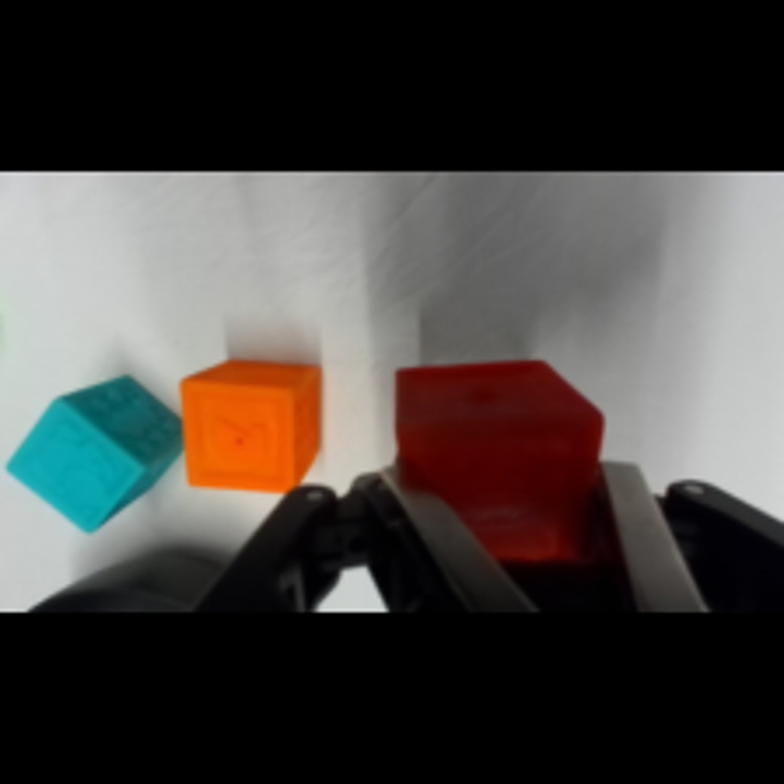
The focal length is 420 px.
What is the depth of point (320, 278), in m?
0.23
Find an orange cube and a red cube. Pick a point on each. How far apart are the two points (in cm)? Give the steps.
Orange cube: at (250, 425), depth ~ 20.2 cm
Red cube: at (509, 446), depth ~ 10.8 cm
Gap in the image plane ~ 9.8 cm
Depth gap = 20.2 - 10.8 = 9.4 cm
Straight-line distance = sqrt(gap in the image plane**2 + depth gap**2) = sqrt(9.8**2 + 9.4**2) = 13.6 cm
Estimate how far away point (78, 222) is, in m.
0.23
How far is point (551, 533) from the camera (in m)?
0.12
